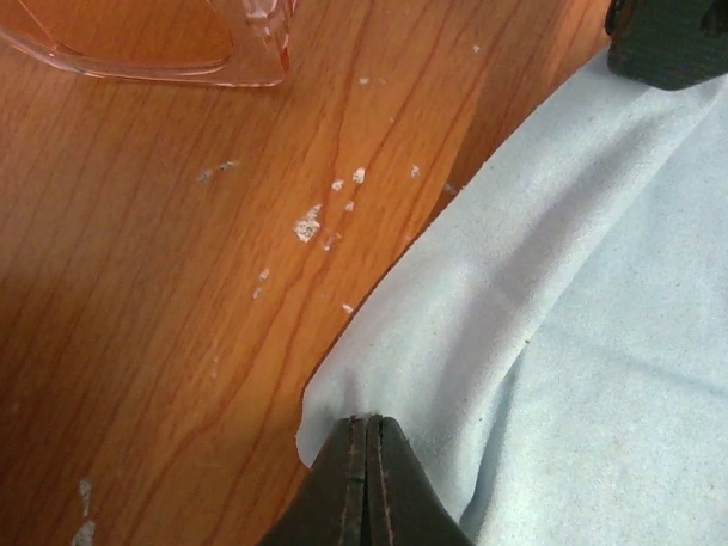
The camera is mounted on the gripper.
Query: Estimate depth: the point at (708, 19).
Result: 7.1 centimetres
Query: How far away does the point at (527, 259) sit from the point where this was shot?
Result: 10.3 centimetres
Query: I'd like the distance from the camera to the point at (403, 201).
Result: 10.8 centimetres
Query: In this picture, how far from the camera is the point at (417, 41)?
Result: 11.5 centimetres
